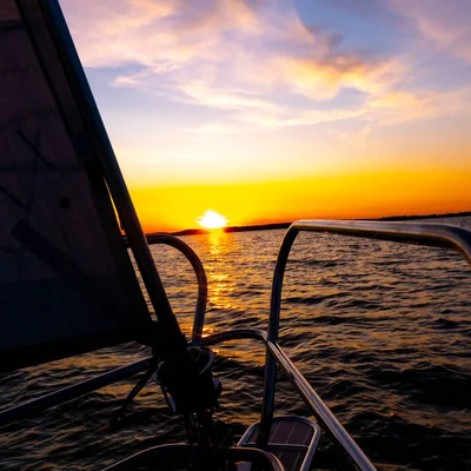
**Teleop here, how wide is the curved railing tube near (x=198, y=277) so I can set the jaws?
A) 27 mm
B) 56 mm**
A

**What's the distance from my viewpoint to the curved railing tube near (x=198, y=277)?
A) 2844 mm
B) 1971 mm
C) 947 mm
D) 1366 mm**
D

